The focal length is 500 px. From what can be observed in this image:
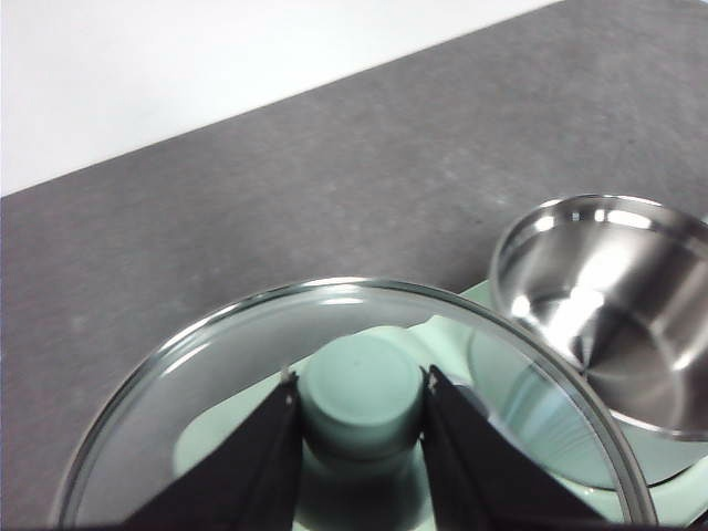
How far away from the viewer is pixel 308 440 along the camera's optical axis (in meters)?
0.112

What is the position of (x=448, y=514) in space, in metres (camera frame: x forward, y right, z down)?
(0.087, 0.015, 0.043)

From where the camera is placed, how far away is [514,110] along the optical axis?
23.95 inches

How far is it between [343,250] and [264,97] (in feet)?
0.836

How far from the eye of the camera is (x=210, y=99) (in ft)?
1.884

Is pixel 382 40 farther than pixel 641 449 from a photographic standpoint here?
Yes

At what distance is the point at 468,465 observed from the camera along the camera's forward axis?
0.079 meters

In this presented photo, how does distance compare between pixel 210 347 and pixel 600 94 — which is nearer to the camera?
pixel 210 347

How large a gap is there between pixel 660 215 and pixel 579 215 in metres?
0.049

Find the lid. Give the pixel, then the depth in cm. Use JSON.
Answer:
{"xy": [343, 375], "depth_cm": 11.3}

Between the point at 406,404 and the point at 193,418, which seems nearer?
the point at 406,404

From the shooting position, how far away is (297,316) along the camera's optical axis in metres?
0.188

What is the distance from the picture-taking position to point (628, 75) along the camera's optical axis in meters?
0.651

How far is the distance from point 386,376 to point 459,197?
42.7cm

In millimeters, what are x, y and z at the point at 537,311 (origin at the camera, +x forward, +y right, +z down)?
(367, 127, 33)

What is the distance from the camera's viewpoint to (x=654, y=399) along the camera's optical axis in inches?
13.27

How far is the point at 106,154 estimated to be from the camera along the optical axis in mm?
552

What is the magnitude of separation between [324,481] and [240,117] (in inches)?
21.82
